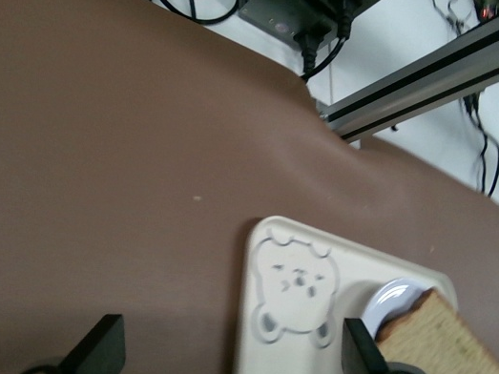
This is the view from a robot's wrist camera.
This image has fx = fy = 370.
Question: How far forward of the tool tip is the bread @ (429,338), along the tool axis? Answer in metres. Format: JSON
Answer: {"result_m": 0.22}

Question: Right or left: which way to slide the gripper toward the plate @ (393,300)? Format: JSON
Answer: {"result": "right"}

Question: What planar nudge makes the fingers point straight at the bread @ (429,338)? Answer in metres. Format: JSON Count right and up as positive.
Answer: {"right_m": 0.19, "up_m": -0.11}

